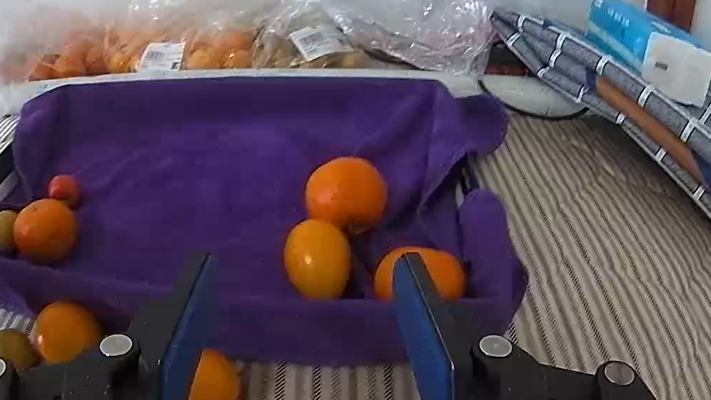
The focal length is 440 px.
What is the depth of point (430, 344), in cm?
8.0
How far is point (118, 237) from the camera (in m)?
0.245
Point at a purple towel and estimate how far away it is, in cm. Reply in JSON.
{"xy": [181, 169], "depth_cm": 29.7}
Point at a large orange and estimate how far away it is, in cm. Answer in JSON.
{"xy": [345, 191], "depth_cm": 21.8}
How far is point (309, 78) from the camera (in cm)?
33.5
